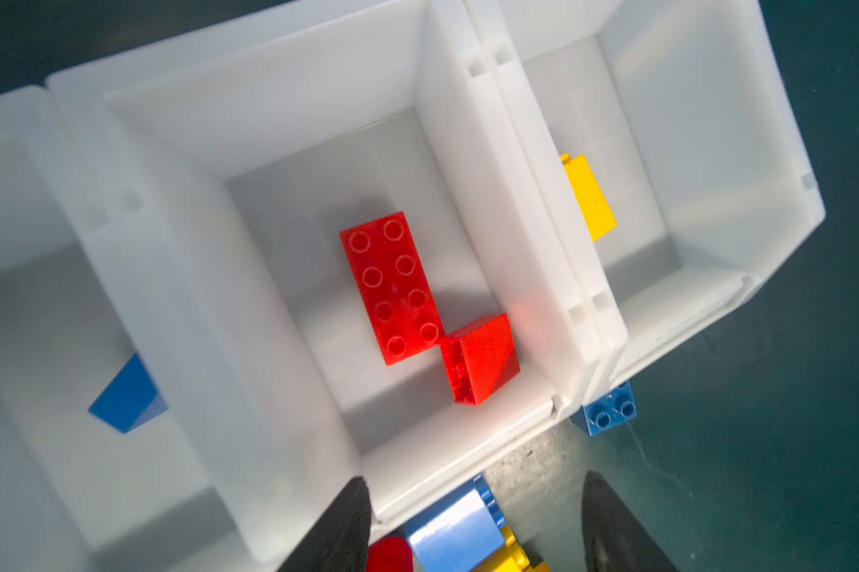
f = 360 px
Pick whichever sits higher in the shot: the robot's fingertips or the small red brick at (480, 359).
The small red brick at (480, 359).
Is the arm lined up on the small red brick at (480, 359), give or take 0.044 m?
yes
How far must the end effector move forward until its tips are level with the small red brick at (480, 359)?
Approx. 0.077 m.
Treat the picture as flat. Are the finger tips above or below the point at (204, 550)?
Above.
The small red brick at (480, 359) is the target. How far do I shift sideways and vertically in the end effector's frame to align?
Right: 0.005 m, down: 0.027 m.
